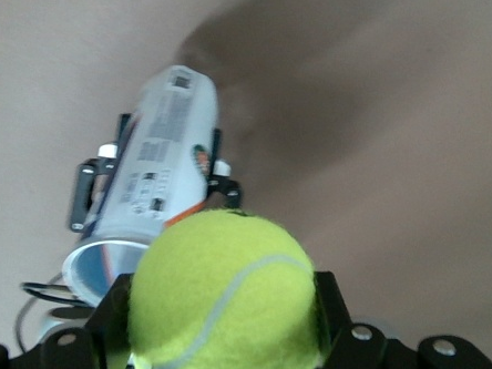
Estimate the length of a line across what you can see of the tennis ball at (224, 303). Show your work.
Physical size ≈ 5.7 cm
Edge pixels: (131, 303), (315, 303)
Size in pixels = 315 - 131 = 184 px
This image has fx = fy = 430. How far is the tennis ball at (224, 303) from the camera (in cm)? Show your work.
Depth = focal length × physical size / size in pixels = 430 × 5.7 / 184 = 13.3 cm
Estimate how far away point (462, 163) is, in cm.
47.7
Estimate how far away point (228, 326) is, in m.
0.119
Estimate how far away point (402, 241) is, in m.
0.552
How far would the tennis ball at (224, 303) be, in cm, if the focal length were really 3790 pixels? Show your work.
Depth = focal length × physical size / size in pixels = 3790 × 5.7 / 184 = 117.4 cm
